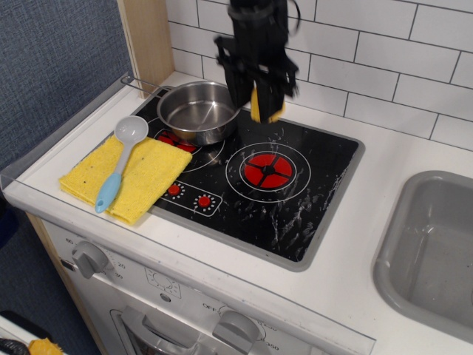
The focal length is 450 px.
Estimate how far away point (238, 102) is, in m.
0.47
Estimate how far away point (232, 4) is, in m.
0.38
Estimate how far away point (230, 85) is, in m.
0.46
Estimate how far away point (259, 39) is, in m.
0.40
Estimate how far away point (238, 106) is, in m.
0.47
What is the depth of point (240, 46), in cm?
41.2
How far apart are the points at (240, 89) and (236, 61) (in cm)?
3.0
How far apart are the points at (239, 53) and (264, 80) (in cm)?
3.6
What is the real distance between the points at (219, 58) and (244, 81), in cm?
3.5
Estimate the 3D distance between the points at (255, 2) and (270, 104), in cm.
9.4
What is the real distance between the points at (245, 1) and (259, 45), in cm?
4.0
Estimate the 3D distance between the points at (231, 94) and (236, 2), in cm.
10.4
